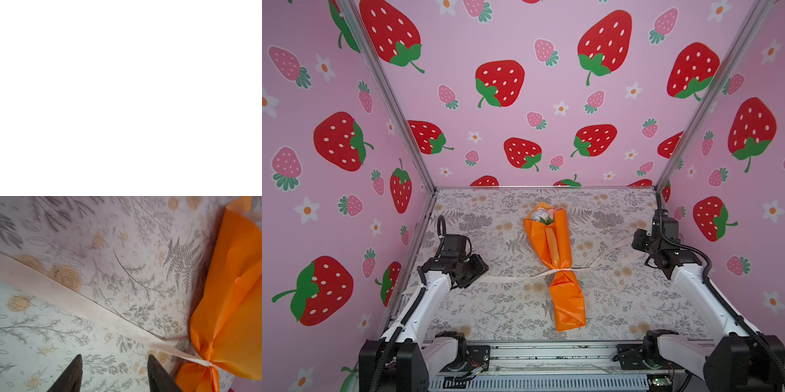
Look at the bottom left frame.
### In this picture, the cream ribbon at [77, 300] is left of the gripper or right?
Left.

